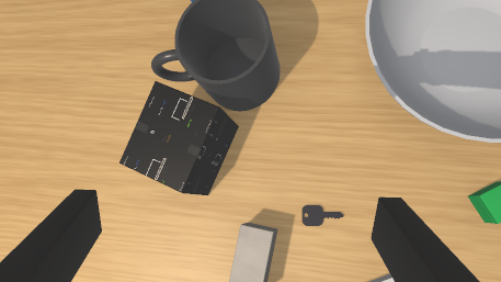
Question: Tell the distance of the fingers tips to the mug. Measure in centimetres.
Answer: From the end effector fingertips to the mug it is 33.3 cm.

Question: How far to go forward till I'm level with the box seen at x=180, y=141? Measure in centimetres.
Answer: The approach depth from the fingertips to the box seen at x=180, y=141 is about 21.4 cm.

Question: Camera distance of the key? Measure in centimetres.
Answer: In this image, the depth of the key is roughly 37.5 cm.

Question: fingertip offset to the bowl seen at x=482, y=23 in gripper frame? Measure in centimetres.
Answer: The displacement from the fingertips to the bowl in the end-effector frame is 22.5 cm to the right, 3.7 cm up and 29.4 cm forward.

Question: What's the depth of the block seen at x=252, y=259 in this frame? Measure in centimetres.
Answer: The block seen at x=252, y=259 has a depth from the camera of 34.4 cm.

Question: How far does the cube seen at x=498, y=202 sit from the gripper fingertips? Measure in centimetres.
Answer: The separation between the fingertips and the cube seen at x=498, y=202 measures 30.9 cm.

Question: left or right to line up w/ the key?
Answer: The key is positioned to the gripper's right.

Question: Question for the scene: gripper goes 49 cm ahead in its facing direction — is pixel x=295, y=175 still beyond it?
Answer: no

